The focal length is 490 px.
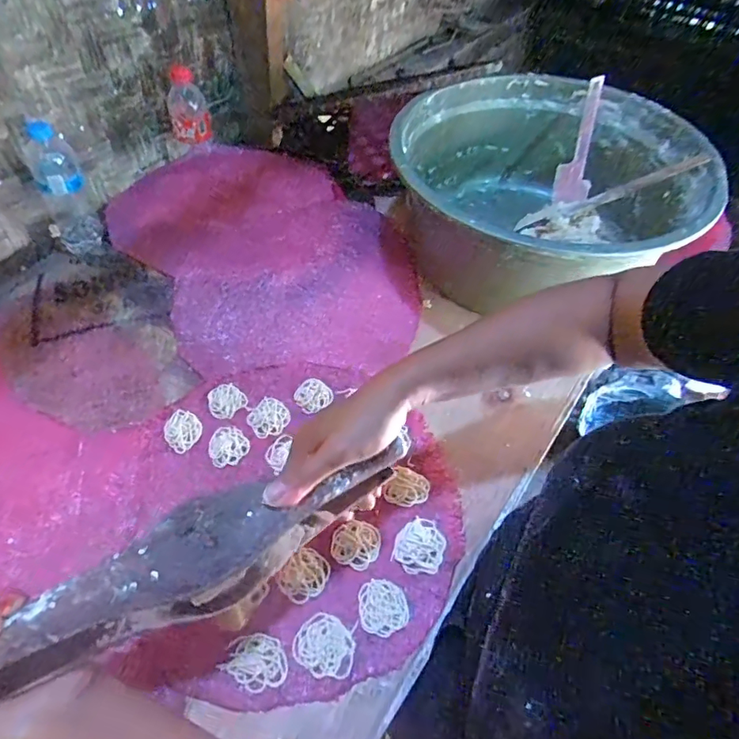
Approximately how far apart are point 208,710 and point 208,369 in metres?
0.348

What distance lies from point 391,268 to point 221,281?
0.801ft

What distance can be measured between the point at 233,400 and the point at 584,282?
1.302 feet

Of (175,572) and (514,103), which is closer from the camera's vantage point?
(175,572)

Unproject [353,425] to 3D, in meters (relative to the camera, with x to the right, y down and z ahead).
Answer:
(-0.012, 0.041, 0.366)

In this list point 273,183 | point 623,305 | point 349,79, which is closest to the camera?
point 623,305

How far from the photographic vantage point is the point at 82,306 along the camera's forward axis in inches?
25.19

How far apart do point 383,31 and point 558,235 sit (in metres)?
1.001

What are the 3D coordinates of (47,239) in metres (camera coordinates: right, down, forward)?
(-0.552, -0.223, 0.821)

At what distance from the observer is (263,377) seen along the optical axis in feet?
1.999

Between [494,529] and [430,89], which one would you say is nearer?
[494,529]

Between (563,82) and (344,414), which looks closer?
(344,414)

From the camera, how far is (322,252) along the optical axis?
0.707 metres

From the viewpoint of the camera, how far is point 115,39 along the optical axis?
2.532ft

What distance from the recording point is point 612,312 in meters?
0.431

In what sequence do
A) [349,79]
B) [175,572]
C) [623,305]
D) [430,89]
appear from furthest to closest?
[349,79] > [430,89] > [623,305] > [175,572]

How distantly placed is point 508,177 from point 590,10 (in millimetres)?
1202

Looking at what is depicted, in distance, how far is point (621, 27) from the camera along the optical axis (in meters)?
1.625

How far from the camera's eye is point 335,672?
424 mm

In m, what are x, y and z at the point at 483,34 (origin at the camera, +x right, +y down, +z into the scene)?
(0.337, -0.998, 1.445)

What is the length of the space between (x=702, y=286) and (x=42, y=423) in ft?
2.106

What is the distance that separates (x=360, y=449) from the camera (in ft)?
1.180

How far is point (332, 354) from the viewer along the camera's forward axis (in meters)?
0.638
